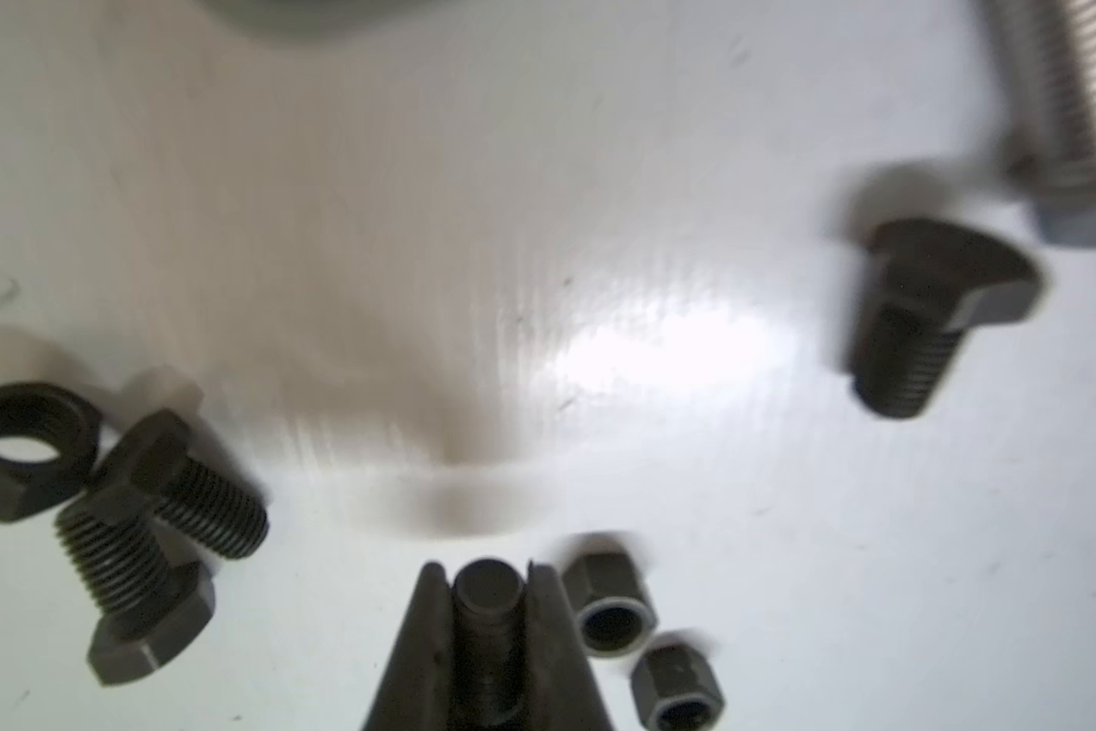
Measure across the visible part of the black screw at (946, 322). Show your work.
Actual size ≈ 2.7 cm
Edge pixels: (936, 388), (962, 227)
Size in pixels = sqrt((962 - 936)^2 + (388 - 227)^2) = 163 px
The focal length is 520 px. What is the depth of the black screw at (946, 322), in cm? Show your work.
Distance = focal length * actual size / size in pixels = 520 * 2.7 / 163 = 8.6 cm
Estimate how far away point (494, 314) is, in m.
0.10
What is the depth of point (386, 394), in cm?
10.5
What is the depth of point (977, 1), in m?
0.08
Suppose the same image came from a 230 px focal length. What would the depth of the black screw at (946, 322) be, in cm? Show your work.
Distance = focal length * actual size / size in pixels = 230 * 2.7 / 163 = 3.8 cm
